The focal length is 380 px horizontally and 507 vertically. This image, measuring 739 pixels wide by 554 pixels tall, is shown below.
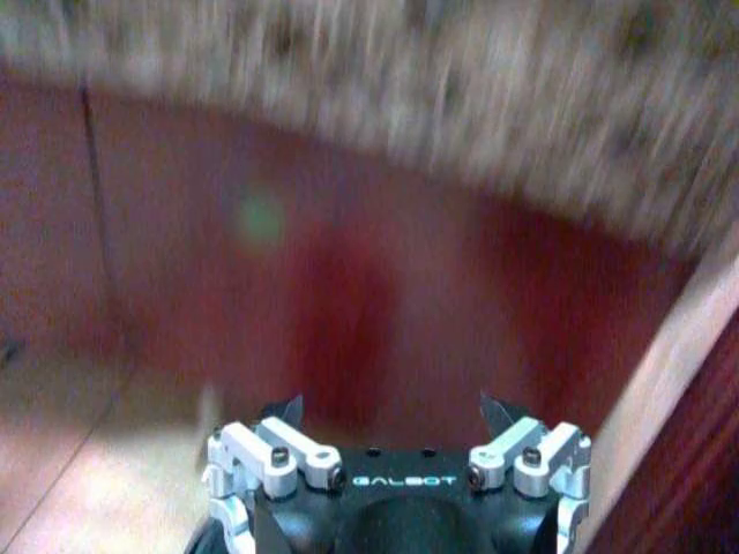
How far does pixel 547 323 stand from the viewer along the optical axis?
0.514 m

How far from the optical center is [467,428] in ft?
1.928

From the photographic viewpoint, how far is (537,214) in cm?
47.2

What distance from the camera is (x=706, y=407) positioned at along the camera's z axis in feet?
1.429

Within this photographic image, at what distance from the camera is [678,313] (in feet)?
1.606

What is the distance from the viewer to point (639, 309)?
481mm

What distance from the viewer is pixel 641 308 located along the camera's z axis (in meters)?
0.481

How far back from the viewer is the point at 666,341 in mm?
501
